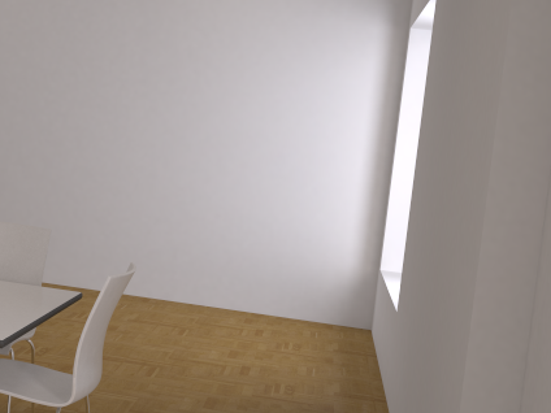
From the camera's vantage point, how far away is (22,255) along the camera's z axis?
5.25 meters

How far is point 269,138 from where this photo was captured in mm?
9577

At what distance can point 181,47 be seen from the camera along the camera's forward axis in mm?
9571

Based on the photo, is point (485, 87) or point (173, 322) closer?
point (485, 87)

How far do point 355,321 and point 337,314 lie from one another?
0.15m

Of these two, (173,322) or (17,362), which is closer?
(17,362)

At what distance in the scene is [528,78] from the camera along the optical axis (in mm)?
3766

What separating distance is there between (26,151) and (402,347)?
14.8ft

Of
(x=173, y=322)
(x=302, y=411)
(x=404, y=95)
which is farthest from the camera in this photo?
(x=404, y=95)

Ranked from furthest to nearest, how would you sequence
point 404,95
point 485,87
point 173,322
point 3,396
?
point 404,95
point 173,322
point 3,396
point 485,87

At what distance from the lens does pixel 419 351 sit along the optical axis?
5406 millimetres

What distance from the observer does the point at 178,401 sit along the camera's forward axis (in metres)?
6.23

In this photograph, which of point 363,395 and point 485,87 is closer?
point 485,87

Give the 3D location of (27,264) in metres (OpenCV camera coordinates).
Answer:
(-1.14, 0.27, 5.23)

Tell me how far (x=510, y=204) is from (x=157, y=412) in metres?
2.75

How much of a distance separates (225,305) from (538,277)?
19.9 feet

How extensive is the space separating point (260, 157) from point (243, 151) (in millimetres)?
150

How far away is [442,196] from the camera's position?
5188 millimetres

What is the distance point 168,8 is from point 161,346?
319cm

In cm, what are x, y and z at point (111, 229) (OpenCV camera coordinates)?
(-139, 19, 968)

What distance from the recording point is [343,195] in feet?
31.4

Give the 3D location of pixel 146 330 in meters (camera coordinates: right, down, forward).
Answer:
(-0.92, 0.88, 8.18)

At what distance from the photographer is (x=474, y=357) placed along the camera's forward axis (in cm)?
382
